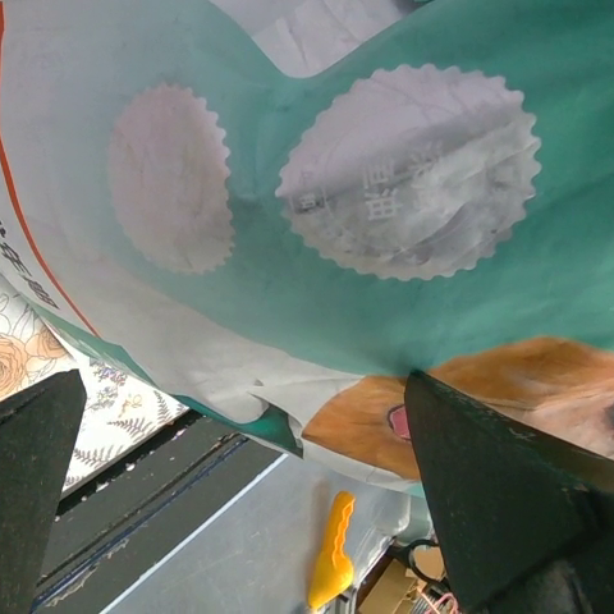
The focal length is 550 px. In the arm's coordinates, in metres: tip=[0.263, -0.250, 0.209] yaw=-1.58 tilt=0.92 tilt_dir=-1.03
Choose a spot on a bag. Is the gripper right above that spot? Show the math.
Bag: pixel (479, 207)
Going straight down, the gripper lands at: (195, 359)
Gap right in the picture ≈ 0.000 m
Gap up in the picture ≈ 0.058 m
Picture right, in the arm's axes = (cos(yaw), sin(yaw)) = (cos(-1.58), sin(-1.58)) = (-0.009, -1.000)
Picture up, in the arm's axes = (-sin(yaw), cos(yaw)) = (1.000, -0.009)
Move = gap right * picture right + gap up * picture up = 0.000 * (-0.009, -1.000) + 0.058 * (1.000, -0.009) = (0.058, -0.001) m
Goal = tip + move = (0.263, -0.250) + (0.058, -0.001) = (0.321, -0.251) m
Length of the move = sqrt(0.058^2 + (-0.001)^2) = 0.058 m
Lined up (within 0.02 m)? 0.058 >= 0.02, so no
